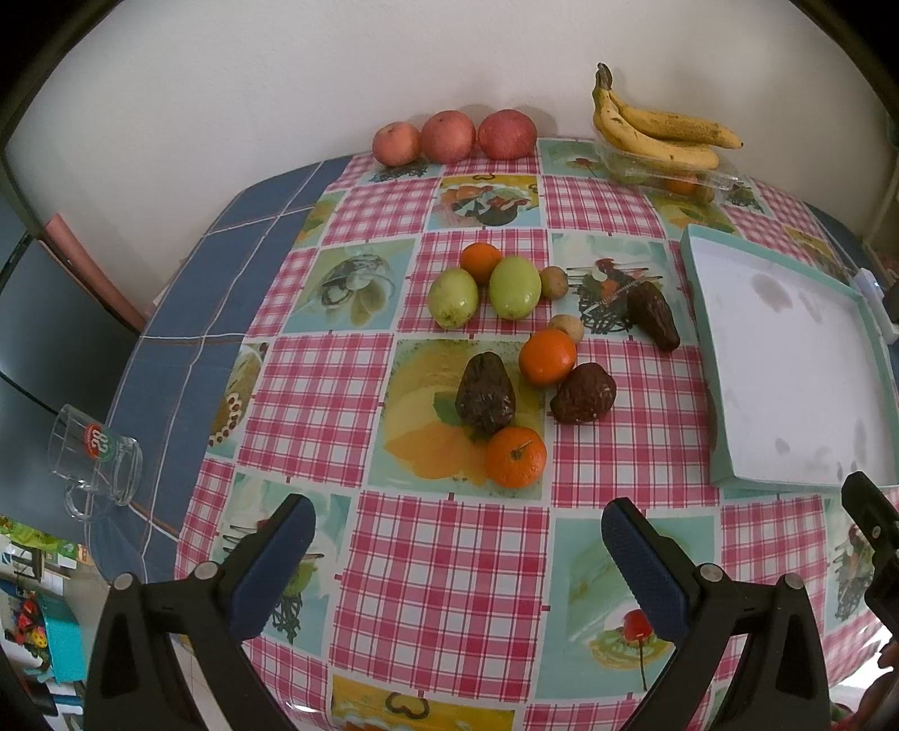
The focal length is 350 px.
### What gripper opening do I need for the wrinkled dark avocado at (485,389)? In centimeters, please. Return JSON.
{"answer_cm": 3.8}

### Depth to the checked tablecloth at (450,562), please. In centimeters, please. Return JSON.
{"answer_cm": 19.3}

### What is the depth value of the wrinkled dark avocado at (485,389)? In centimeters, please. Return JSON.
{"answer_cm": 21.0}

